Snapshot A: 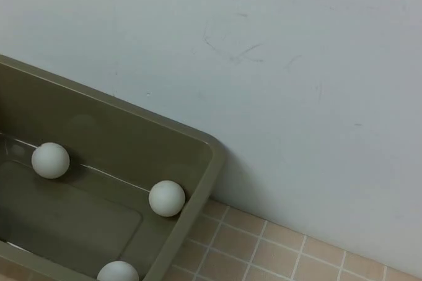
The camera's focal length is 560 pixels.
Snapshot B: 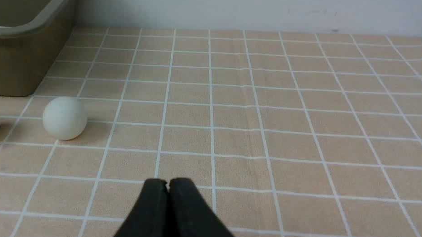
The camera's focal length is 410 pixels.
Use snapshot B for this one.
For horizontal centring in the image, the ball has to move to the right.
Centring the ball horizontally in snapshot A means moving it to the right.
